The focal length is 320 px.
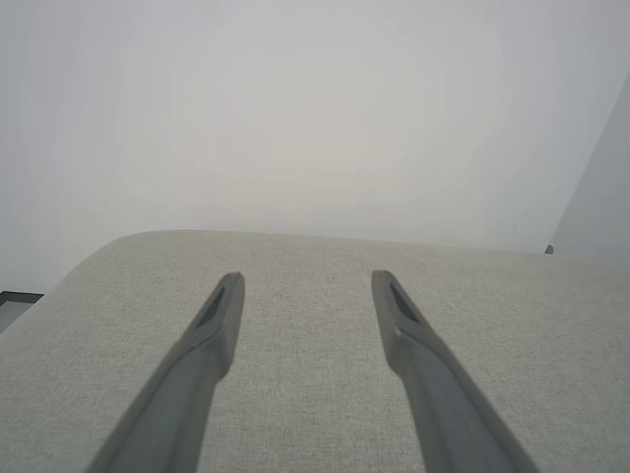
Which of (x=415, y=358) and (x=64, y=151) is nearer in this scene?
(x=415, y=358)

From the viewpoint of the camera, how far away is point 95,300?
1.130ft

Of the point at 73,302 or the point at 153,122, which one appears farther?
the point at 153,122

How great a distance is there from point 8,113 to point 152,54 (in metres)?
0.357

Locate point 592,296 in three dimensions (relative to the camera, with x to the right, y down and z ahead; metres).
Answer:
(0.342, 0.075, 0.391)

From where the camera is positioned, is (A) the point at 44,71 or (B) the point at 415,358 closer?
(B) the point at 415,358

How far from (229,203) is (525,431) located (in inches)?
25.43

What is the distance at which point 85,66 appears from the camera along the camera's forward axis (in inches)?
23.38

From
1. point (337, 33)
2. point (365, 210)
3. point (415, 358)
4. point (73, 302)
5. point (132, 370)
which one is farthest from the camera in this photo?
point (365, 210)

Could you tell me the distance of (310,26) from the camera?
0.562 m

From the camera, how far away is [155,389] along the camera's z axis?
0.064 m

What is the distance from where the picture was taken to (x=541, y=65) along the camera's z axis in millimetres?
593

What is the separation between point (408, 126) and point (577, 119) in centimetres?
35.0

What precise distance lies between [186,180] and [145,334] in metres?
0.479

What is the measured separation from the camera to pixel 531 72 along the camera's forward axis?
600mm

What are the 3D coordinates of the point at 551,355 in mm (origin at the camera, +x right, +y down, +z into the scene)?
(220, 111, 298)

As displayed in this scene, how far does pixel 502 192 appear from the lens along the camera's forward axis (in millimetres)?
711

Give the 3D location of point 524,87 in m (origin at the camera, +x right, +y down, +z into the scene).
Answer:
(0.410, -0.293, 0.612)

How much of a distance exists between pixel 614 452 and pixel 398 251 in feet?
0.965

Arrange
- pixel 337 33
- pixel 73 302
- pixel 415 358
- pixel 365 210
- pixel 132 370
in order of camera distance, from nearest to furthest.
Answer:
pixel 415 358, pixel 132 370, pixel 73 302, pixel 337 33, pixel 365 210

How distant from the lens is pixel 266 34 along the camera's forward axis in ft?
1.863

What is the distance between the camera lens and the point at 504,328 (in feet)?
1.065

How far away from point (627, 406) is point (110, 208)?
908 mm
